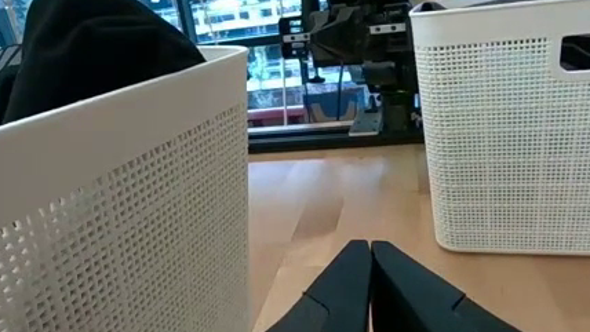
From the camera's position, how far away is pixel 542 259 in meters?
0.39

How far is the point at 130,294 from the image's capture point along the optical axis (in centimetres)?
17.5

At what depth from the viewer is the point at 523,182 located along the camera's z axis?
368 millimetres

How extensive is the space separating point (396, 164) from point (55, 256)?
0.57m

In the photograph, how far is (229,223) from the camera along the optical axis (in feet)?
0.82

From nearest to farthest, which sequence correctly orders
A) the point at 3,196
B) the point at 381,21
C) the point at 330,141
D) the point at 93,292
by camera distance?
the point at 3,196 < the point at 93,292 < the point at 381,21 < the point at 330,141

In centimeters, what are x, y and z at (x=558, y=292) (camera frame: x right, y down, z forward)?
(21.2, 10.2, 34.1)

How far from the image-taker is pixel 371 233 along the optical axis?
476 millimetres

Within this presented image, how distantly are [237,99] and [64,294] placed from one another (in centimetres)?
12.7

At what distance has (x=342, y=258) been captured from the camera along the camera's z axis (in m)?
0.09

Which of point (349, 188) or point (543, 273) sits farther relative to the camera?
point (349, 188)

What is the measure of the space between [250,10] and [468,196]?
3.27 meters

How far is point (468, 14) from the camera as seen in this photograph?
1.074 feet

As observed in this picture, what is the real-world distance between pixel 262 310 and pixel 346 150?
0.41m

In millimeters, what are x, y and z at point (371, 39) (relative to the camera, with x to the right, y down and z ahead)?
(98, -161, 570)

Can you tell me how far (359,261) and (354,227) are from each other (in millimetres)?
410

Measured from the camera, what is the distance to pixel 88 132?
0.460ft

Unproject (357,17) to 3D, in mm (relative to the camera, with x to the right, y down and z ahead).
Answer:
(80, -187, 567)

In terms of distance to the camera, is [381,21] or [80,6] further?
[381,21]

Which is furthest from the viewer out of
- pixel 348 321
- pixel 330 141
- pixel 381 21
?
pixel 330 141

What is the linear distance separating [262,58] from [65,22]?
332.0cm

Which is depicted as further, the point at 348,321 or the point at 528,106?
the point at 528,106

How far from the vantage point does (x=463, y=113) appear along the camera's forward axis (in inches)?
14.13
